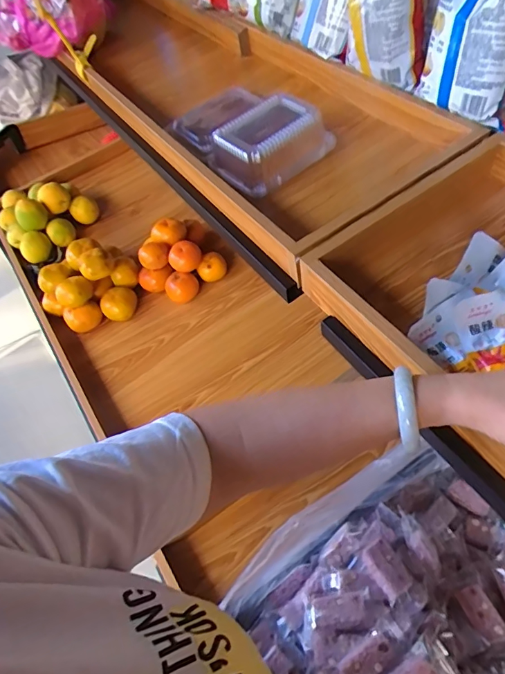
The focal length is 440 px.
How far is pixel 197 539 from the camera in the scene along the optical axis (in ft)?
2.516

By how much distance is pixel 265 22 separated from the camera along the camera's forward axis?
2.730 feet

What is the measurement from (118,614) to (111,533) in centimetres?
5.1

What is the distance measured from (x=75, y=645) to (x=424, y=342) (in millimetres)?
378

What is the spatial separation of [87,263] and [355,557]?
85.8 cm

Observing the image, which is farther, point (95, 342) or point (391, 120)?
point (95, 342)

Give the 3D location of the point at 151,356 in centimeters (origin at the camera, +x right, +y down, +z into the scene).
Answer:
(-23.7, 4.6, 103.0)

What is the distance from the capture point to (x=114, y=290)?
3.496 feet

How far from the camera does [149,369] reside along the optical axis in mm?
1002

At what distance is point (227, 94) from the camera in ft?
2.681

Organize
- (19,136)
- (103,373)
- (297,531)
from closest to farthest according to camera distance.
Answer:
(297,531) → (103,373) → (19,136)

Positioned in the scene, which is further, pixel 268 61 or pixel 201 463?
pixel 268 61

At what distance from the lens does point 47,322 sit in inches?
43.57

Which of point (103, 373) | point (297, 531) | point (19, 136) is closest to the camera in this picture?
point (297, 531)

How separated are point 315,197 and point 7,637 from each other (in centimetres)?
59.5

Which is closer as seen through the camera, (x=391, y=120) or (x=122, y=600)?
(x=122, y=600)

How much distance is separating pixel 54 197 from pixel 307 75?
2.693 ft

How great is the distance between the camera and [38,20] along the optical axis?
3.363 feet

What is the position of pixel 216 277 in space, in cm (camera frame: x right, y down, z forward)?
(-9.0, -15.0, 110.8)

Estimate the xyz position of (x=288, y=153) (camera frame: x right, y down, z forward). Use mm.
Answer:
(54, -275, 657)

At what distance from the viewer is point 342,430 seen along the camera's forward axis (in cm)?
35.7

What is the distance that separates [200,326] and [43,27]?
785mm

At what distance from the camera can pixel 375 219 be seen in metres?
0.529
